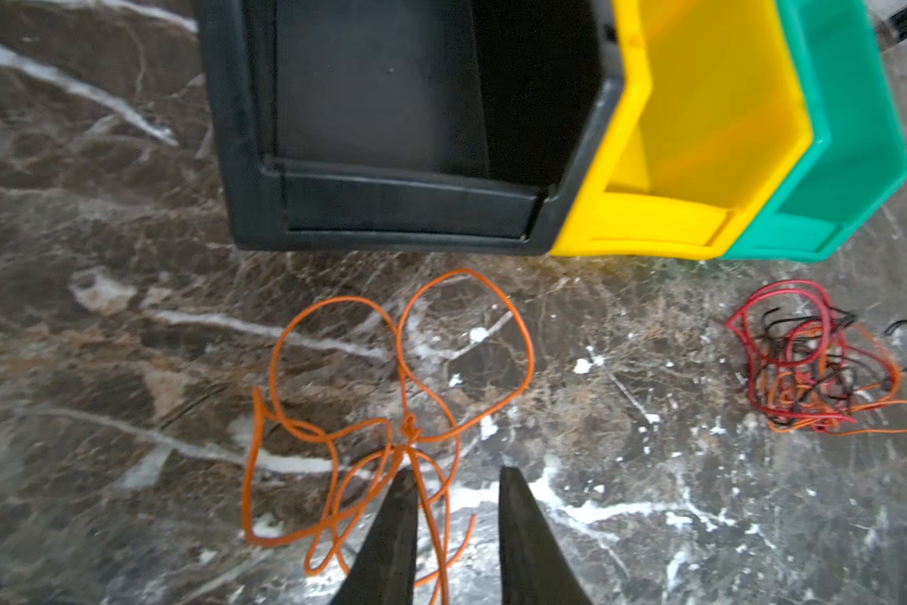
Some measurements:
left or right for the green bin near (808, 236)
Right.
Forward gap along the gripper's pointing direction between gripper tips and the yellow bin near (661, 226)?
10.5 cm.
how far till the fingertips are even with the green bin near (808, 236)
15.5 cm.
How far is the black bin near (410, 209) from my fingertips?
8.4 cm.
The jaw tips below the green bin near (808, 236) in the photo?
Yes.
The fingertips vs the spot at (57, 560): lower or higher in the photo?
Higher.
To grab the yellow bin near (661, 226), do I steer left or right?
Right.
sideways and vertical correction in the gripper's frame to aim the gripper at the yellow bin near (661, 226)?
Right 10.3 cm and up 3.6 cm.
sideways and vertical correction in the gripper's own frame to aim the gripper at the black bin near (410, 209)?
Left 1.5 cm and up 5.6 cm.
